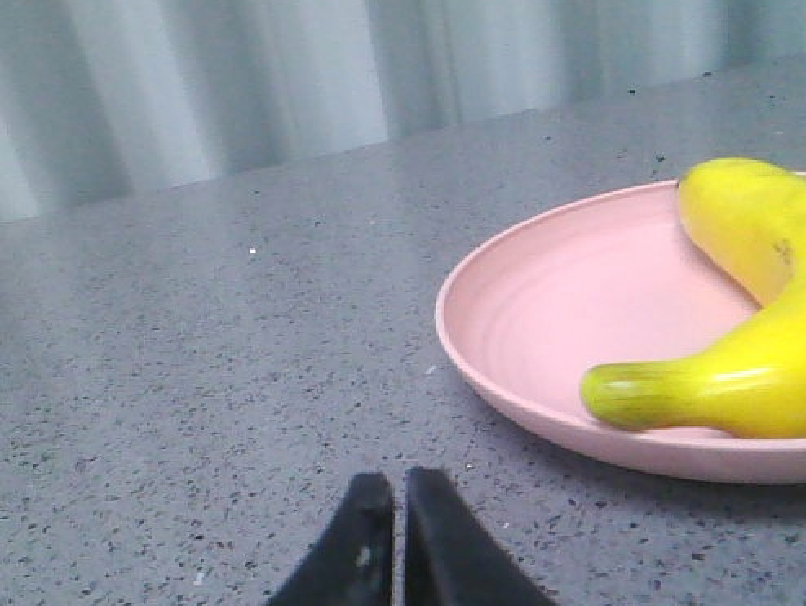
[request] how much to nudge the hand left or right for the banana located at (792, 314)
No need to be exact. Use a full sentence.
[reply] Lining my fingers up with the banana located at (792, 314) takes a sideways move of 0.11 meters right.
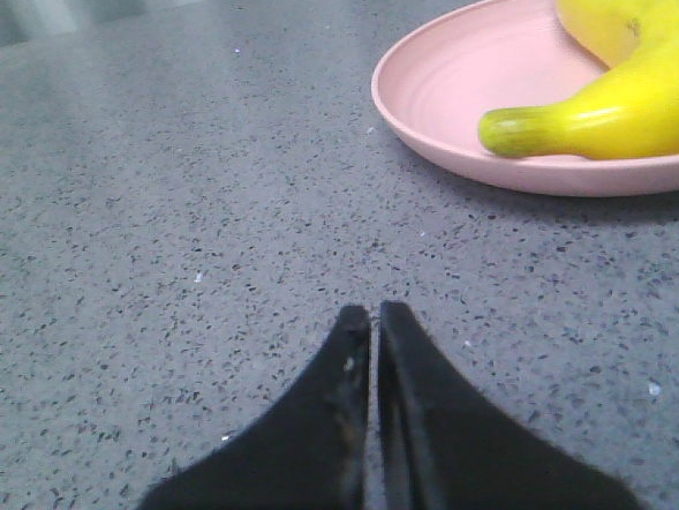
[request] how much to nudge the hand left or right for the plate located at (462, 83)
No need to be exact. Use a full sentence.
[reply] Lining my fingers up with the plate located at (462, 83) takes a sideways move of 0.05 meters right.
